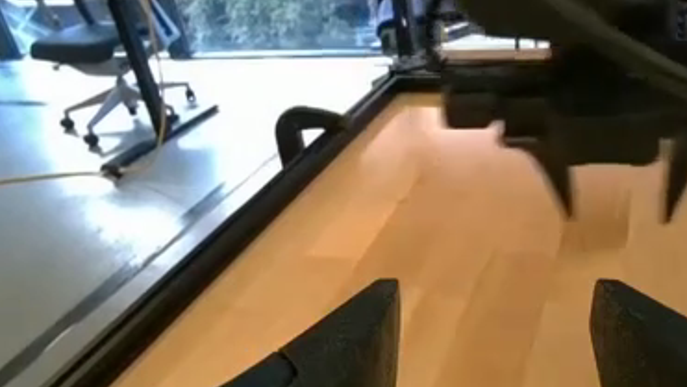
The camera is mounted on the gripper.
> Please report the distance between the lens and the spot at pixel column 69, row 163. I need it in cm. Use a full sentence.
The z-distance from the camera to the spot at pixel column 69, row 163 is 290.5 cm.
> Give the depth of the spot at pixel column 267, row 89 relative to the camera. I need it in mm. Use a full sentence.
The z-distance from the camera to the spot at pixel column 267, row 89 is 3383 mm.
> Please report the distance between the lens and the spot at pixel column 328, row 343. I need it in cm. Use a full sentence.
The spot at pixel column 328, row 343 lies at roughly 7.8 cm from the camera.
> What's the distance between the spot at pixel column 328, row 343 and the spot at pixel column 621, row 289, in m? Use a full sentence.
The direct distance between the spot at pixel column 328, row 343 and the spot at pixel column 621, row 289 works out to 0.049 m.
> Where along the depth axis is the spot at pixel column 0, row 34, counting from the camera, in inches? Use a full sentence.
Relative to the camera, the spot at pixel column 0, row 34 sits at a depth of 165.5 in.
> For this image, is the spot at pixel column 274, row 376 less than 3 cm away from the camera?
No.
